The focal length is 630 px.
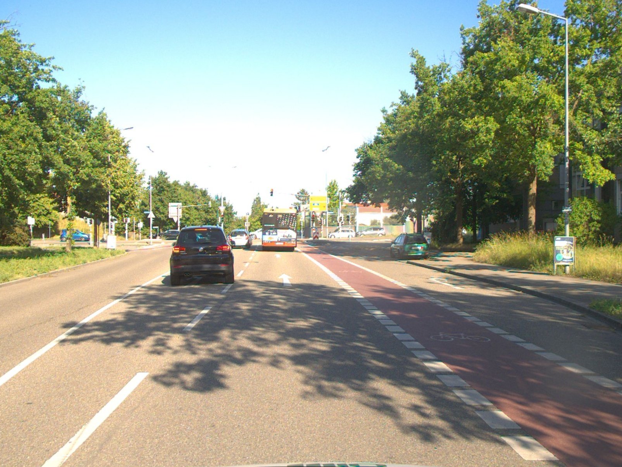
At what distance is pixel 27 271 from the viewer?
23.1 m

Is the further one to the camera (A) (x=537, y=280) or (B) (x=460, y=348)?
(A) (x=537, y=280)

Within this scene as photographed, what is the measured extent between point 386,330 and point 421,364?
8.34ft

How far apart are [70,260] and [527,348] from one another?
26.1m

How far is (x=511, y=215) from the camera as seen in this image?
46656mm

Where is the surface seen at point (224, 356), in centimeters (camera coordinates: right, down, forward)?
(-108, 147, 786)

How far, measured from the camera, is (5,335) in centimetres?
990

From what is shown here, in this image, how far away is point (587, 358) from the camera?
8158 millimetres

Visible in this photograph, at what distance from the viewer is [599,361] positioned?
26.1 feet

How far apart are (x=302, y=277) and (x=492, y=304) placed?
28.1 ft

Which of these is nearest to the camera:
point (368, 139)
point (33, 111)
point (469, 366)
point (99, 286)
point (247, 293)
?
point (469, 366)

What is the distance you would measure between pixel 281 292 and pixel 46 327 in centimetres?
645

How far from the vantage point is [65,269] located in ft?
88.6

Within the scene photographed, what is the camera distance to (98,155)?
3734cm

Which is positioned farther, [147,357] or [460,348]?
[460,348]

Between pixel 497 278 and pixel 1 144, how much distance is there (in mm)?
18146

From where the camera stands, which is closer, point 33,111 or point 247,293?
point 247,293

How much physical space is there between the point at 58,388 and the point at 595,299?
1138 centimetres

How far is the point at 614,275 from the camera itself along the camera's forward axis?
18.5 meters

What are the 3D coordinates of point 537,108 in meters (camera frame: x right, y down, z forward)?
(11.08, -5.82, 30.81)

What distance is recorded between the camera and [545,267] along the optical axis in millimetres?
23136

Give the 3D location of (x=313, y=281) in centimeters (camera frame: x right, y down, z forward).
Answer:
(8, 142, 1957)

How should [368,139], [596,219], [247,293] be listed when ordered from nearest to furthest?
[247,293] < [596,219] < [368,139]
